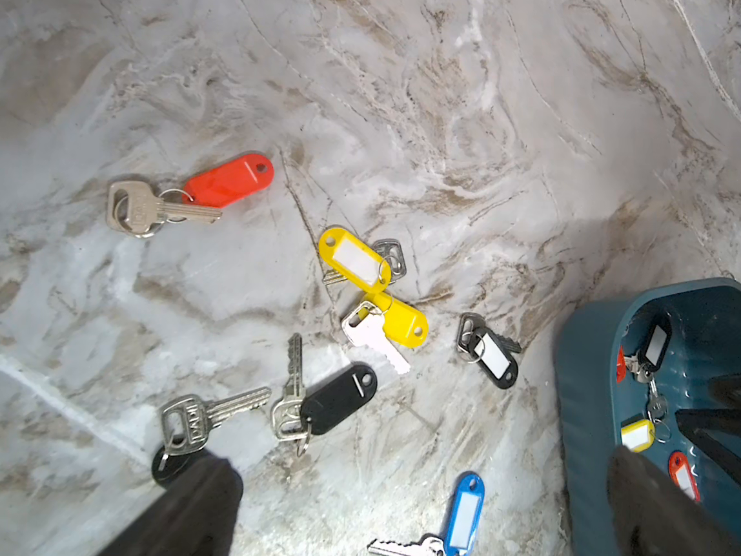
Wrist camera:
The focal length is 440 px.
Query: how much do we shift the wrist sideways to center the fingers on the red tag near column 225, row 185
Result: Left by 11 centimeters
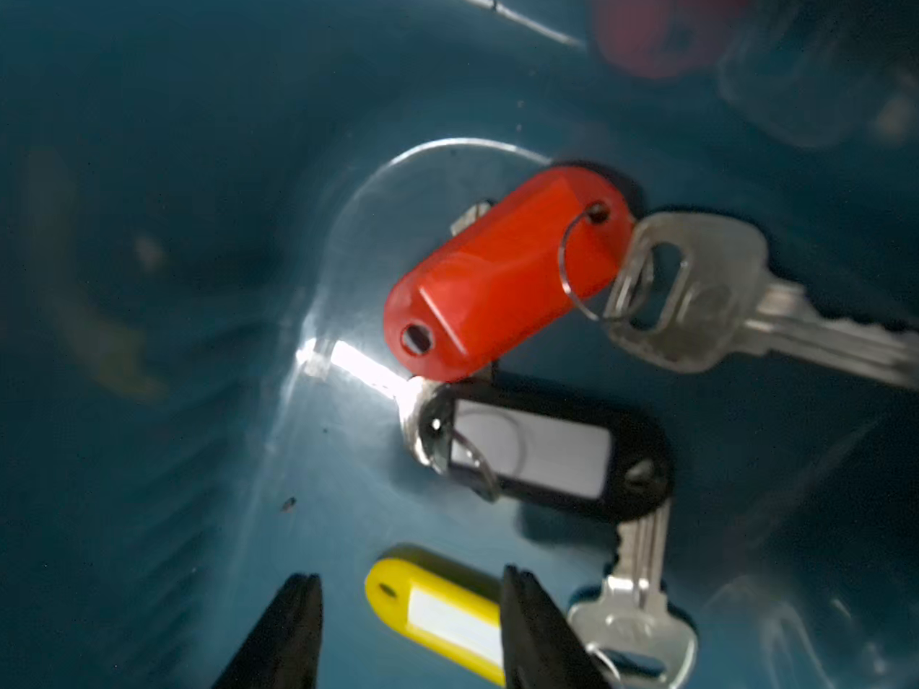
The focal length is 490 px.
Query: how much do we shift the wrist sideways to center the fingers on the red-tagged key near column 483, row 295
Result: Right by 1 centimeter
